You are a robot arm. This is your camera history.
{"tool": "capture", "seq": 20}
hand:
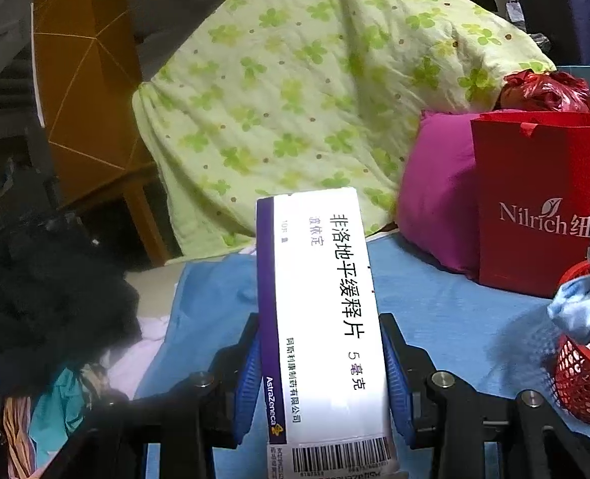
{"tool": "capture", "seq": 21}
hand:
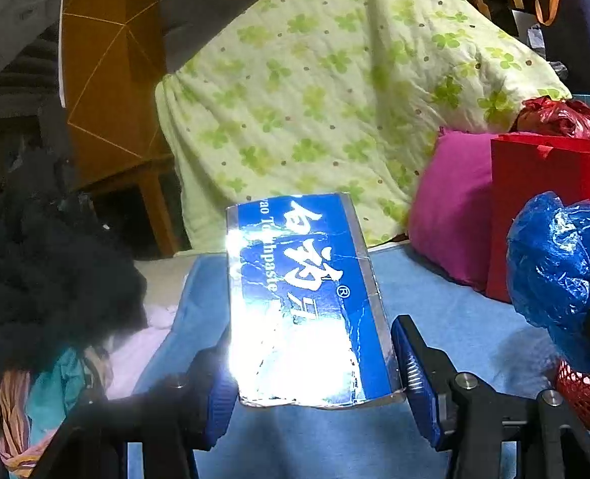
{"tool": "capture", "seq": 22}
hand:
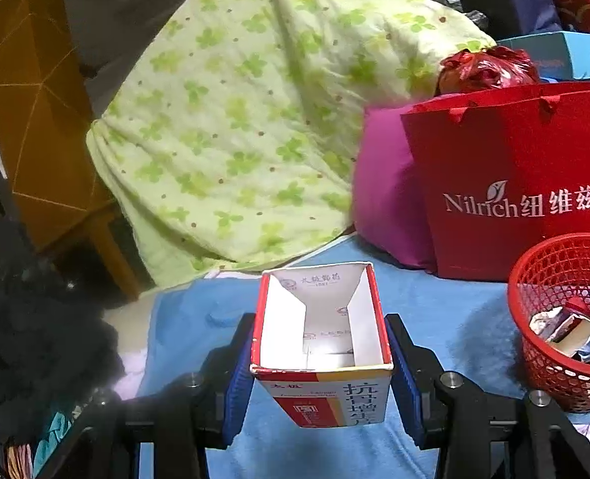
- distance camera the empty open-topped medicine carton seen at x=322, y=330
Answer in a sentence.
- As far as I can tell, the empty open-topped medicine carton seen at x=322, y=330 is 5.2in from the camera.
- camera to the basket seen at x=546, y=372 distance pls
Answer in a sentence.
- The z-distance from the camera to the basket seen at x=546, y=372 is 8.6in.
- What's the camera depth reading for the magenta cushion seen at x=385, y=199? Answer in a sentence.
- From the lens, the magenta cushion seen at x=385, y=199 is about 25.1in away.
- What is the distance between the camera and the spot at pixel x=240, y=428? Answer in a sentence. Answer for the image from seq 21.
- Measured from the camera, the spot at pixel x=240, y=428 is 15.9in away.
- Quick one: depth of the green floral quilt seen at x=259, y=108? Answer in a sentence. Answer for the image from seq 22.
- The depth at the green floral quilt seen at x=259, y=108 is 43.0in.
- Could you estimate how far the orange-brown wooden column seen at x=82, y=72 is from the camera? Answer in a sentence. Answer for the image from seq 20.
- The photo places the orange-brown wooden column seen at x=82, y=72 at a depth of 34.2in.
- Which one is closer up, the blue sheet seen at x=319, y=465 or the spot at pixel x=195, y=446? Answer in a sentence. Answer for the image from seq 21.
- Of the blue sheet seen at x=319, y=465 and the spot at pixel x=195, y=446, nearest the camera position is the spot at pixel x=195, y=446.
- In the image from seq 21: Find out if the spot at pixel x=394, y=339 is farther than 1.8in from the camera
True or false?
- true
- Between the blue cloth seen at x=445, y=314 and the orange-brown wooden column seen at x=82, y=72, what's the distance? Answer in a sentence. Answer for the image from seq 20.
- The blue cloth seen at x=445, y=314 and the orange-brown wooden column seen at x=82, y=72 are 55.8in apart.
